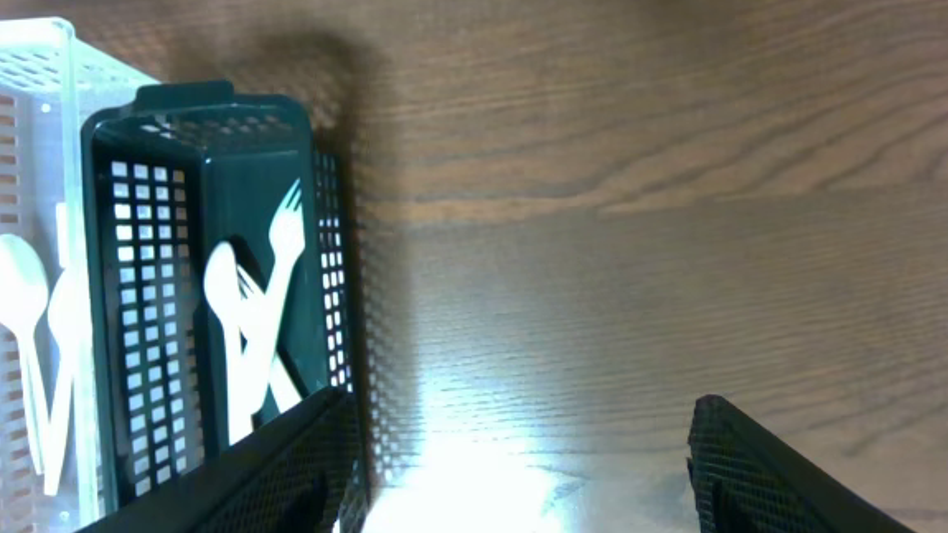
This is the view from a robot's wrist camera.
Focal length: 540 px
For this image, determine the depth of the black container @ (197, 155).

~35.5 cm.

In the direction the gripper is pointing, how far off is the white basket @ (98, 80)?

~23.9 cm.

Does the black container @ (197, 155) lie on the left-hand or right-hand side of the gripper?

Left.

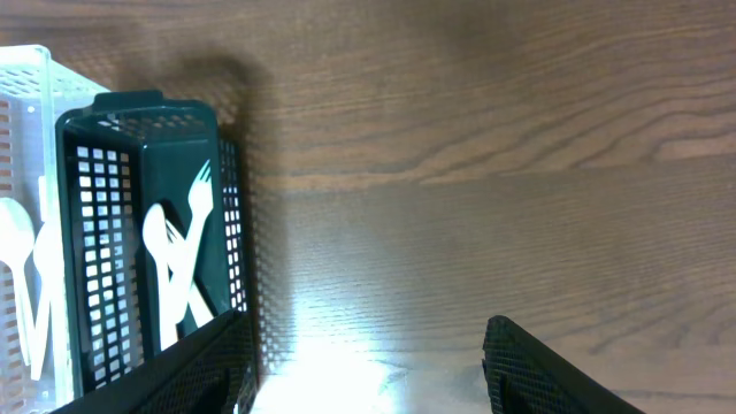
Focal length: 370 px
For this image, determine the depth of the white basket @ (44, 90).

~28.4 cm.

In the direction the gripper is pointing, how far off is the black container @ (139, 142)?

~27.5 cm.

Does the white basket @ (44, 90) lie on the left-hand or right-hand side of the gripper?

Left.

